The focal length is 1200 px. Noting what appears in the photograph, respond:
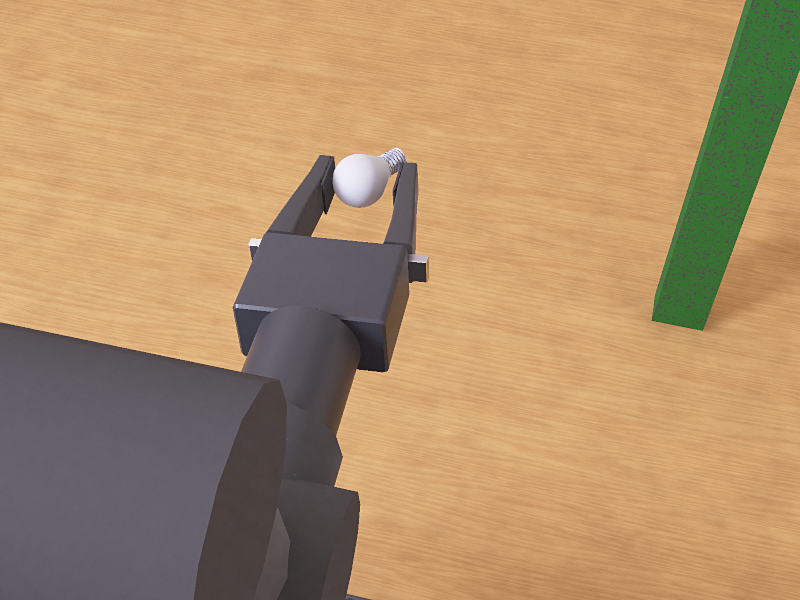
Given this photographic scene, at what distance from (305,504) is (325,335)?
0.113m

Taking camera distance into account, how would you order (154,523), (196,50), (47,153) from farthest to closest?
(196,50) → (47,153) → (154,523)

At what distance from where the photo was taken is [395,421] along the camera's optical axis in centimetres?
168.3

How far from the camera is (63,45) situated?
2.170 m

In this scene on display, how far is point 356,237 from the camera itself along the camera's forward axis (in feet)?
6.229

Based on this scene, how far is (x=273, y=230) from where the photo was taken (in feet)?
2.157

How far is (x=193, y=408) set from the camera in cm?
30.6

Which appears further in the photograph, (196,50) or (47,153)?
(196,50)

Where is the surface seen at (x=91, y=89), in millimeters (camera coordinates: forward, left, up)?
(2098, 539, 368)

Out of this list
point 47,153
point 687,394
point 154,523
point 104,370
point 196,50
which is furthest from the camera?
point 196,50

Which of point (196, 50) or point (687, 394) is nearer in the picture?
point (687, 394)

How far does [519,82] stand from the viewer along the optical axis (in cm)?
214.4

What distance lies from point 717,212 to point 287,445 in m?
1.193

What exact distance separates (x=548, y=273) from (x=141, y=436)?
1.592m

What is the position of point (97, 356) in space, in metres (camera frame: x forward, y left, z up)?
(0.323, 0.082, -0.015)

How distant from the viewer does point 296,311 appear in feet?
1.943

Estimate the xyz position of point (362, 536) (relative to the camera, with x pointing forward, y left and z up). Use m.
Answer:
(1.569, 0.049, -0.309)

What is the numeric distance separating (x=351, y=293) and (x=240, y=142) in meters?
1.460

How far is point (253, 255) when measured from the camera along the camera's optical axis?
0.665 meters

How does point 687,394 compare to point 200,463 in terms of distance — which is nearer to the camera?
point 200,463

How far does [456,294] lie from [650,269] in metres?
0.311

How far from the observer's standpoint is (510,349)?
5.802 ft

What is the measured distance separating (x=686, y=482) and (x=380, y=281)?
112.4cm
